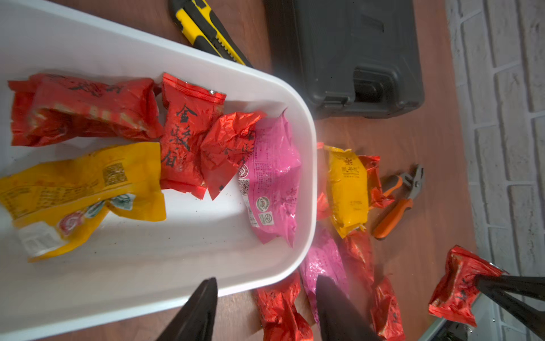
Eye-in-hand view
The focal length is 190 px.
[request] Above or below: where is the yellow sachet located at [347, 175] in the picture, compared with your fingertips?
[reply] above
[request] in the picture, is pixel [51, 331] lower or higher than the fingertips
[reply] lower
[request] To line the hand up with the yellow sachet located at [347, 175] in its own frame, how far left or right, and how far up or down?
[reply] 10.2 cm to the right, 2.5 cm down
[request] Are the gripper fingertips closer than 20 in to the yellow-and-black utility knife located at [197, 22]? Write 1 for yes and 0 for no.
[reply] 1
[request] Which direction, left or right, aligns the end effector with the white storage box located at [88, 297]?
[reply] left
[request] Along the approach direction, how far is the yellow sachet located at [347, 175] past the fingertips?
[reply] 15.9 cm
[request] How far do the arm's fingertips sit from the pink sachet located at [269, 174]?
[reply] 10.5 cm
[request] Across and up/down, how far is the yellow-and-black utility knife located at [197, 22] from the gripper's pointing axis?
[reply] 7.0 cm to the left, 12.9 cm up
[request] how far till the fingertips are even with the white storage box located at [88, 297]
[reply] 1.0 cm
